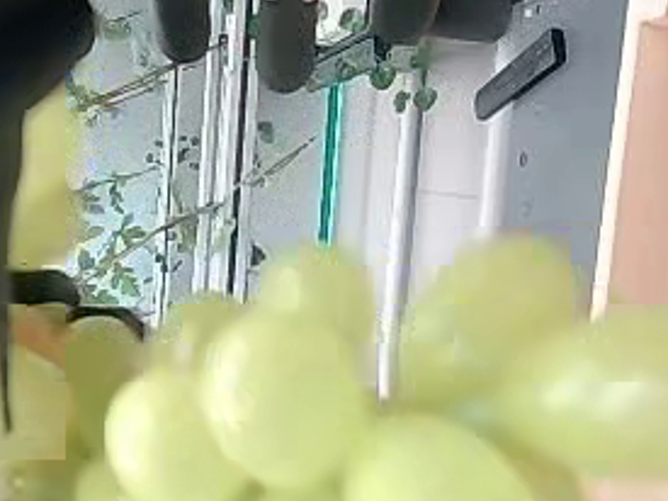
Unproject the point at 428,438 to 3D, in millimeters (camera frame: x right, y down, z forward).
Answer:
(14, 29, 122)

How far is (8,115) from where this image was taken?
0.07 meters

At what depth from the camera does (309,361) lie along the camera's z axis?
0.12 m

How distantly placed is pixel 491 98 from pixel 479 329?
29.19 inches

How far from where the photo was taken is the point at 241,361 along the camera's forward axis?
121 millimetres

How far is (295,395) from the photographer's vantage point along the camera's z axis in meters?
0.12

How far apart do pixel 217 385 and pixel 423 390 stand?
36mm

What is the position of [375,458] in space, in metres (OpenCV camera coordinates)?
(0.006, 0.032, 0.123)

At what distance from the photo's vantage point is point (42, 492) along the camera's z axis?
0.15 metres

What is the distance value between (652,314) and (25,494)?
11.9 centimetres

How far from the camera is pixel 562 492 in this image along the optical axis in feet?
0.41

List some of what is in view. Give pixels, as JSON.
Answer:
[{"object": "grapes", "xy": [416, 456]}]

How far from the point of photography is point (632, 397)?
119 millimetres

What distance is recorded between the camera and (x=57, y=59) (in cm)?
6.6
